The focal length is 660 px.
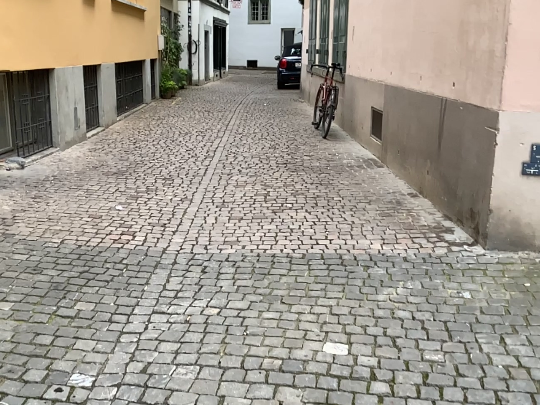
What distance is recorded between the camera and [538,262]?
4.27m

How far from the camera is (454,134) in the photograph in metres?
5.06

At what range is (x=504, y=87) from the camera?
431 cm

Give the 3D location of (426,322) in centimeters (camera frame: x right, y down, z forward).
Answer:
(78, 60, 341)

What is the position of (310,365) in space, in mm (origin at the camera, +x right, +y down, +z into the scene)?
(176, 721, 2954)

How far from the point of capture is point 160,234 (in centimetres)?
493

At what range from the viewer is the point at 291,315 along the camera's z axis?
3503 mm

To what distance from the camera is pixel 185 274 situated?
13.5 ft

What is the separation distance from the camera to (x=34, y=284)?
3790 mm

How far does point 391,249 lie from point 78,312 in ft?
7.10

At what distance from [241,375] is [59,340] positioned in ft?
3.03

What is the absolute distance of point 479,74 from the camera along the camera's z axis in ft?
15.2

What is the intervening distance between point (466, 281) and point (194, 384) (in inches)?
75.5

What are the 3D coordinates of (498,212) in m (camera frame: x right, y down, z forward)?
(1.48, 0.06, 4.47)

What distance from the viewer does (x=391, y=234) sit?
4.90 metres
